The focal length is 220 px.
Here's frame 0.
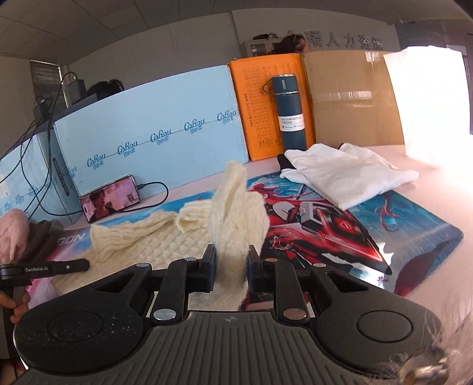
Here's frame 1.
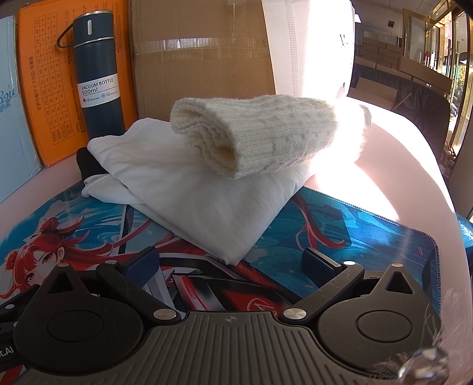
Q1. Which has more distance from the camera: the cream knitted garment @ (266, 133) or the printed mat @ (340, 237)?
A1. the printed mat

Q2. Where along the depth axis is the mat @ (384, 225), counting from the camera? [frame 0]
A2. 24.9 cm

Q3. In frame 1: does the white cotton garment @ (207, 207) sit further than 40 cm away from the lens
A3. nope

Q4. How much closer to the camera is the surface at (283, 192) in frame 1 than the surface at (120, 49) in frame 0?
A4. 290.4 cm

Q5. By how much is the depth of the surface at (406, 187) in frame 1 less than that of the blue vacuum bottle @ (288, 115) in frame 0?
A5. 28.1 cm

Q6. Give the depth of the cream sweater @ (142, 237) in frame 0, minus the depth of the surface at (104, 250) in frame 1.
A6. 15.0 cm

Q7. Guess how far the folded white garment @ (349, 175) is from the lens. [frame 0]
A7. 34.9 cm

